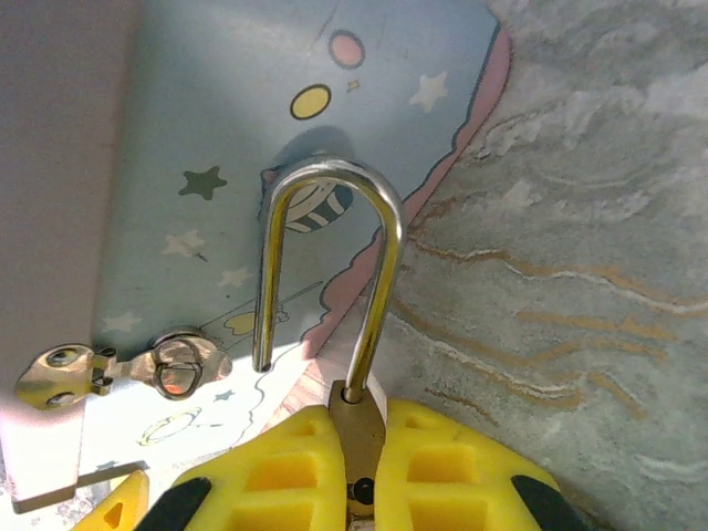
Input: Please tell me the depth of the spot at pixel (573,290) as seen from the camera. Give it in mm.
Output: Approx. 67 millimetres
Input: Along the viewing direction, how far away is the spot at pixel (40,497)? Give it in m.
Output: Approx. 0.117 metres
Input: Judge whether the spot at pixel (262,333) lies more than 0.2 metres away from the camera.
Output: Nope
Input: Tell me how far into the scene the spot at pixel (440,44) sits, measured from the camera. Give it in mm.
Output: Approx. 64 millimetres
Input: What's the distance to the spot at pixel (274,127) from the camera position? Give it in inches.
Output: Approx. 2.4 inches
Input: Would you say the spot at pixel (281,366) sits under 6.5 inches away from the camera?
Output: Yep
